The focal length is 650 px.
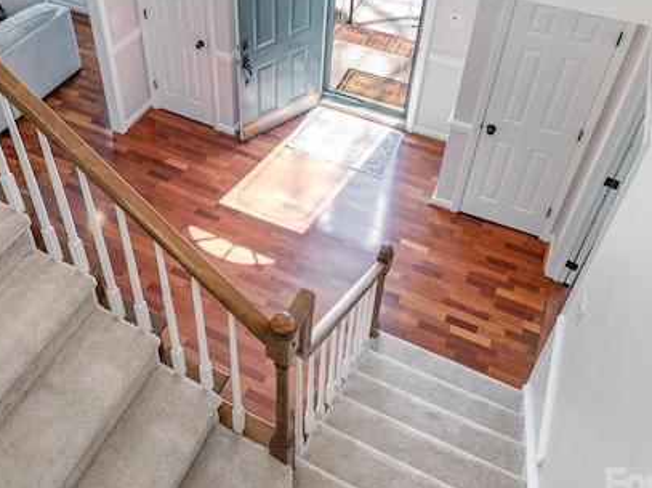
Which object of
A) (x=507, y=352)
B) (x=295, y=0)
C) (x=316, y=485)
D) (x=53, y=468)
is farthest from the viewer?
(x=295, y=0)

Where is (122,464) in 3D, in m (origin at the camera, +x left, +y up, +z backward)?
(0.67, -0.72, -2.09)

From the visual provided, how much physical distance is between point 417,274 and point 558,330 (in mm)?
1401

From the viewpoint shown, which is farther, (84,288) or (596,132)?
(596,132)

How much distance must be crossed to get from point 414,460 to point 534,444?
58cm

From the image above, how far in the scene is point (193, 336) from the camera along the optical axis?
4.12m

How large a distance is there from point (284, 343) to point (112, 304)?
2.29 ft

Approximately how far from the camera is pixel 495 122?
4705 mm

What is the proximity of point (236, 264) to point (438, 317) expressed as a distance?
144 centimetres

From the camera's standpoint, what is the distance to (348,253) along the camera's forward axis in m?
4.83

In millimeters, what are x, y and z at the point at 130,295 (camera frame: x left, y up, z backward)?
(1342, -353, -4364)

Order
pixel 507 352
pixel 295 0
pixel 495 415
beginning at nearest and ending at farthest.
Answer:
1. pixel 495 415
2. pixel 507 352
3. pixel 295 0

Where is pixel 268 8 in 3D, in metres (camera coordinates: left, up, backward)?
(0.47, 1.91, -5.19)

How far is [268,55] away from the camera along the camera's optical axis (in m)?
5.50

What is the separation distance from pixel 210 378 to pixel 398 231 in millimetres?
2987

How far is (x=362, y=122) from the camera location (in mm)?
6172

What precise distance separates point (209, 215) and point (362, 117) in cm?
200

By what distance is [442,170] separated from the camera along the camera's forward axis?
5.17 m

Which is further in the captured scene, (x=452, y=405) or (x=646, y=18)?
(x=452, y=405)

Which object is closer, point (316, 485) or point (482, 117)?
point (316, 485)

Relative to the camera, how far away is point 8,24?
550 centimetres

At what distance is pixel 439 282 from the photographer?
4709 millimetres

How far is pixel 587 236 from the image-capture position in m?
4.45
